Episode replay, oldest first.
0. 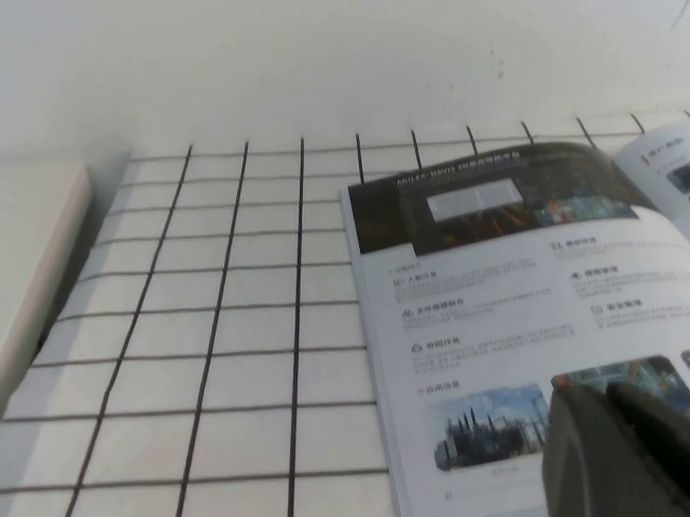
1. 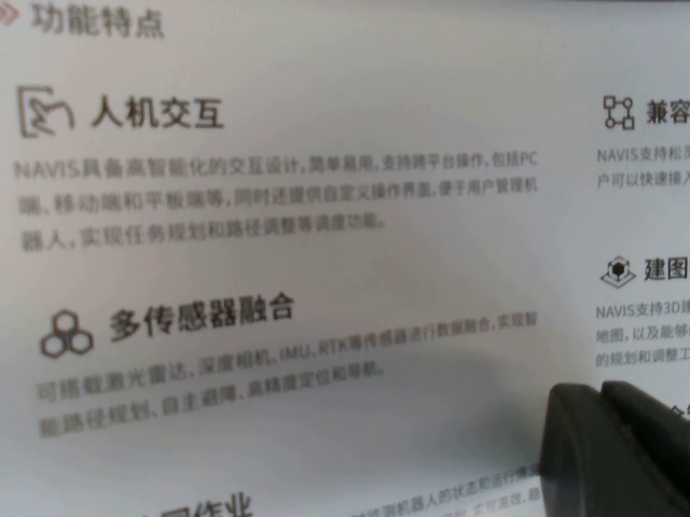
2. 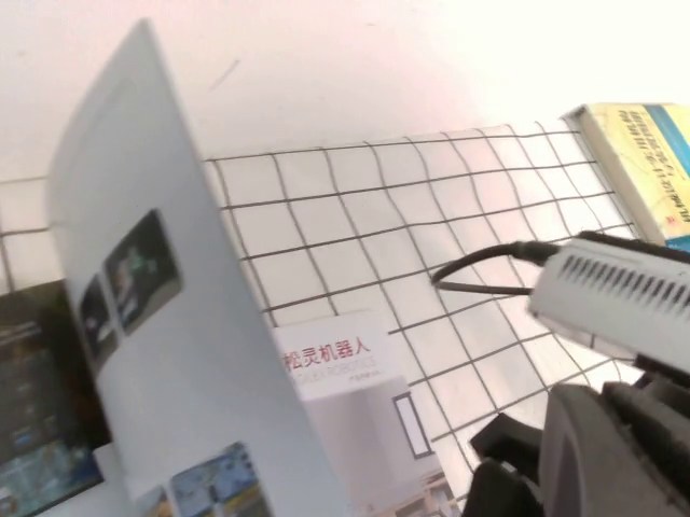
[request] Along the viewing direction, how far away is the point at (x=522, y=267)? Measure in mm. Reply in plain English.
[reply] 585 mm.
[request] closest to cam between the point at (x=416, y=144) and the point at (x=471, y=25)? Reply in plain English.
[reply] That's the point at (x=471, y=25).
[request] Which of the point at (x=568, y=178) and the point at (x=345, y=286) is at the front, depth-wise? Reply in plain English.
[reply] The point at (x=345, y=286), it seems.
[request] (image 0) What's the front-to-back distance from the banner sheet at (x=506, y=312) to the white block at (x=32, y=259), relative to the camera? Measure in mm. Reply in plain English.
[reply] The white block at (x=32, y=259) is farther by 79 mm.
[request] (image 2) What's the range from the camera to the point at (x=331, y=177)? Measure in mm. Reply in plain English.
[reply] Its depth is about 539 mm.
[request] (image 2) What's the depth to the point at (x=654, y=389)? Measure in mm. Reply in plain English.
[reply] I'd say 199 mm.
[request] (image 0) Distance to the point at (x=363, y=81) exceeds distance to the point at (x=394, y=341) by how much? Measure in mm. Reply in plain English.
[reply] About 184 mm.
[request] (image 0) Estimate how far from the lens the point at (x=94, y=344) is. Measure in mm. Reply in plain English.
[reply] Approximately 383 mm.
